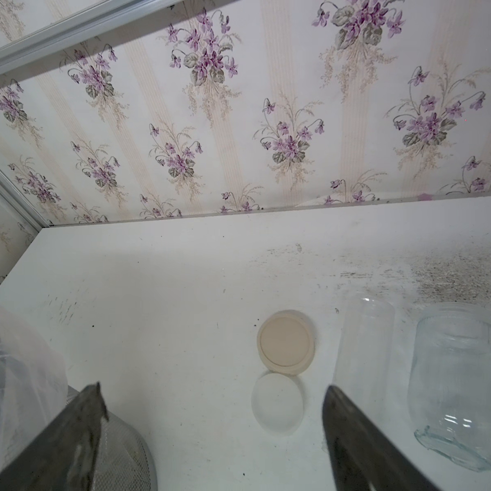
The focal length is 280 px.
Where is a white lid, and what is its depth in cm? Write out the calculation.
Pixel: (278, 404)
Edges: (251, 397), (304, 410)
Span in pixels = √((304 - 251)² + (410 - 397)²) = 55 px
Physical span ≈ 6.8 cm
Distance = focal length · physical span / span in pixels = 280 · 6.8 / 55 = 34.6 cm
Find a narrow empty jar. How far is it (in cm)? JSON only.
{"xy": [363, 353], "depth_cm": 37.0}
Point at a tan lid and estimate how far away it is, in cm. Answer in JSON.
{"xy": [286, 342], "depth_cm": 40.3}
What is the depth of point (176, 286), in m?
0.540
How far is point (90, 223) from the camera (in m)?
0.824
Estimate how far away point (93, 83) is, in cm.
53.5
